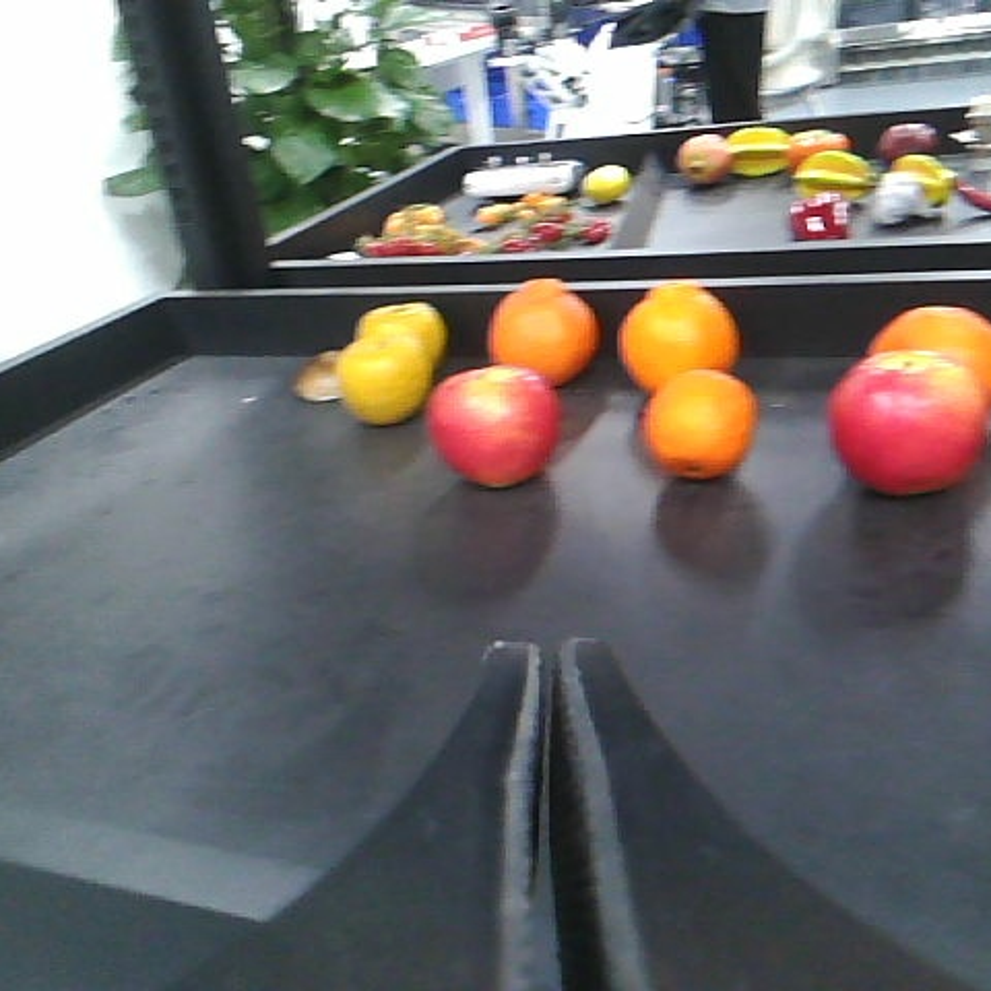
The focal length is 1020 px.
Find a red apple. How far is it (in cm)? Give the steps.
Location: (492, 418)
Endpoints: (428, 426), (560, 426)
Apparent size = 560 - 428 = 132 px
Actual size ≈ 9.7 cm
Distance = focal length * actual size / apparent size = 1020 * 9.7 / 132 = 75.0 cm
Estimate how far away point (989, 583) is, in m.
0.58
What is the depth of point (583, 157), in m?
1.72
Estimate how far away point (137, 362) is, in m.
1.10
